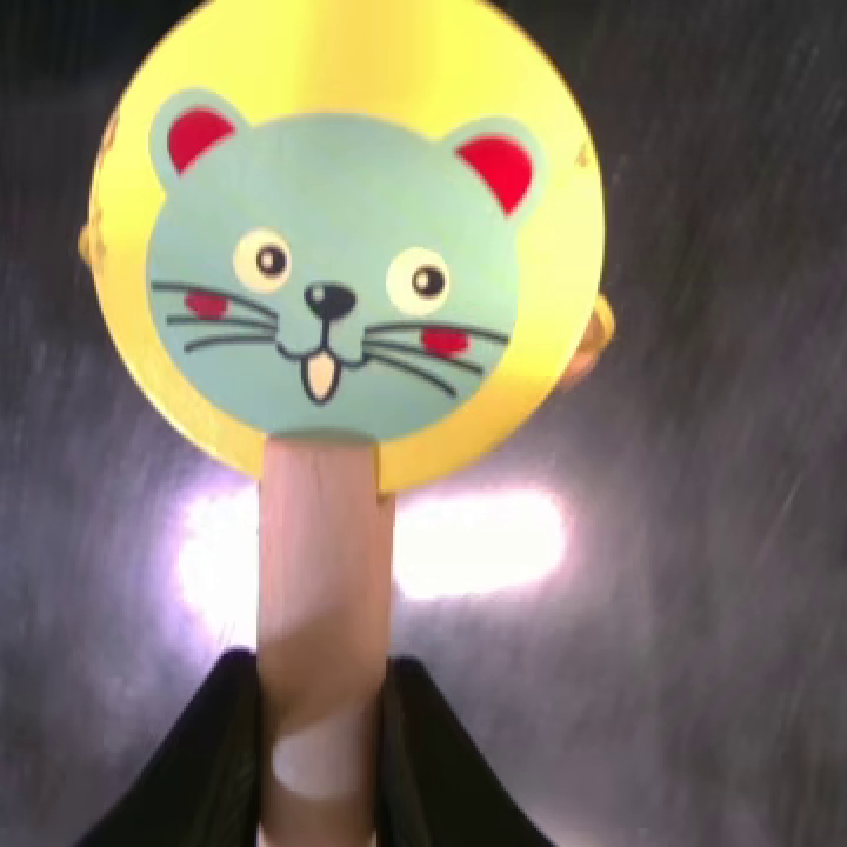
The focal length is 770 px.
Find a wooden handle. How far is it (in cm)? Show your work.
Pixel: (325, 516)
Edge pixels: (260, 642), (387, 647)
Size in pixels = sqrt((387 - 260)^2 + (647 - 642)^2) = 127 px
Actual size: about 1.3 cm
Depth = focal length * actual size / size in pixels = 770 * 1.3 / 127 = 7.9 cm
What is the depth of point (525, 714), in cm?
24.2
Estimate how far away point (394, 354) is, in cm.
7.2
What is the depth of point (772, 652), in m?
0.239
